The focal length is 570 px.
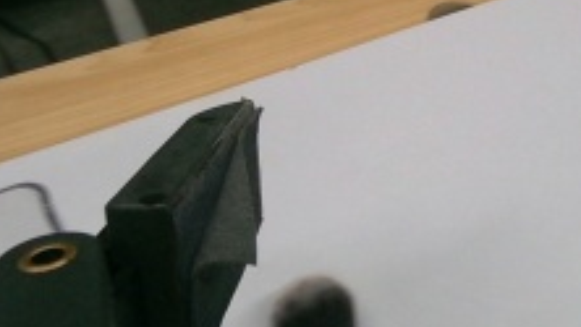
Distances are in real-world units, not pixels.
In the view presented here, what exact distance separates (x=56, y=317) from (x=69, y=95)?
1.149 feet

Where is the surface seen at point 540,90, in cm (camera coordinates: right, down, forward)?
(15.5, -4.5, 33.2)

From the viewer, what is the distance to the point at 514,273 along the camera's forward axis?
0.255m

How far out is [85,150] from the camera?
12.74 inches

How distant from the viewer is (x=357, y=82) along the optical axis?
34.7 centimetres

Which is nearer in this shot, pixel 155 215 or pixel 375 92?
pixel 155 215

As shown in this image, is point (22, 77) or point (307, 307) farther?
point (22, 77)

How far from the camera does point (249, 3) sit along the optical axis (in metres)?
1.640

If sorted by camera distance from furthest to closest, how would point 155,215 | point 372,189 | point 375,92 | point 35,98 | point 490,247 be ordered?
point 35,98 → point 375,92 → point 372,189 → point 490,247 → point 155,215

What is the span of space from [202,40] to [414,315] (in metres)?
0.257

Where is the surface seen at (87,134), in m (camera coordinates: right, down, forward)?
(-0.119, -0.018, 0.363)

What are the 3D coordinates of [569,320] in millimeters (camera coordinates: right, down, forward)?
(122, 69, 239)

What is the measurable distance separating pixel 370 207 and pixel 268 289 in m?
0.064

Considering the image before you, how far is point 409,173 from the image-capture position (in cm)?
29.8

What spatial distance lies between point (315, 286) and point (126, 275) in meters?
0.168

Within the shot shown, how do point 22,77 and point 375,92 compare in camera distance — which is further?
point 22,77

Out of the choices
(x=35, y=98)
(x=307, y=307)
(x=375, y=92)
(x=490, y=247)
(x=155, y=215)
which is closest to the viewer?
(x=155, y=215)

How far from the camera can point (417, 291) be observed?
0.834 feet

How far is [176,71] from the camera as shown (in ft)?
1.301

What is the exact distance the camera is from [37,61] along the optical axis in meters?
1.525

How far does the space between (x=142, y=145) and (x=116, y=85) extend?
0.086 m

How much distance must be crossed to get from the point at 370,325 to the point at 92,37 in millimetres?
1501

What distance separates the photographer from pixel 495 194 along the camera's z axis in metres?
0.285
